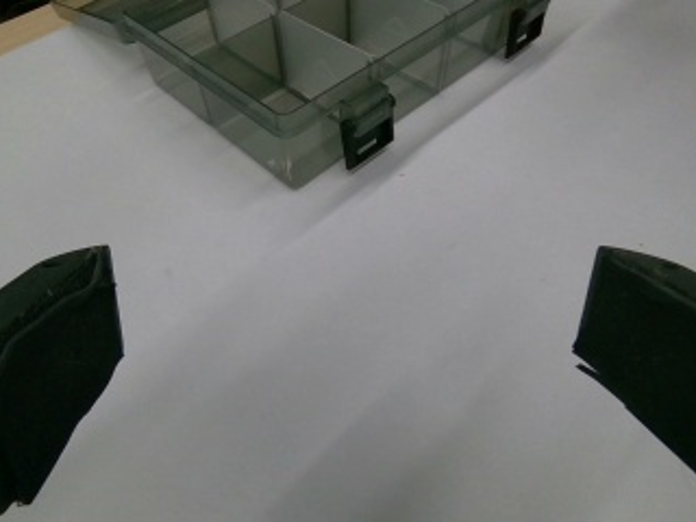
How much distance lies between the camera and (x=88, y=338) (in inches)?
2.97

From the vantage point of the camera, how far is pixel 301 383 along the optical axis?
15.6 centimetres

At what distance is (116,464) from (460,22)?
0.729ft

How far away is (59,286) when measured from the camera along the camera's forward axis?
0.233 ft

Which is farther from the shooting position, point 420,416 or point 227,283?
point 227,283

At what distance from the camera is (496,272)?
0.180 meters

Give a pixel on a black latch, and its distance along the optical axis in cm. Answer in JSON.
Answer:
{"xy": [368, 133], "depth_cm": 20.1}

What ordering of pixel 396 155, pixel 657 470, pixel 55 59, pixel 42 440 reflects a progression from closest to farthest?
1. pixel 42 440
2. pixel 657 470
3. pixel 396 155
4. pixel 55 59

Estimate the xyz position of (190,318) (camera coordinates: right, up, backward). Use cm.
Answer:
(-5.9, -2.1, -17.2)

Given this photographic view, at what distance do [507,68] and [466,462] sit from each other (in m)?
0.205

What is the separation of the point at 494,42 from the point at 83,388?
0.256 metres

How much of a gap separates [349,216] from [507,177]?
2.81 inches

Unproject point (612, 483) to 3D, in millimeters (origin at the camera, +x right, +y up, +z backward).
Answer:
(74, -63, -138)

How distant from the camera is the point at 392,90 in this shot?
210 millimetres

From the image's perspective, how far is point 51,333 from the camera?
0.066 metres

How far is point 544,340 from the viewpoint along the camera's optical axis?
16.4cm

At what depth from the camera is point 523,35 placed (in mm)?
251

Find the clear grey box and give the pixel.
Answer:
(290, 75)

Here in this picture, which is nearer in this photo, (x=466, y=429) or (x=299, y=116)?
(x=466, y=429)
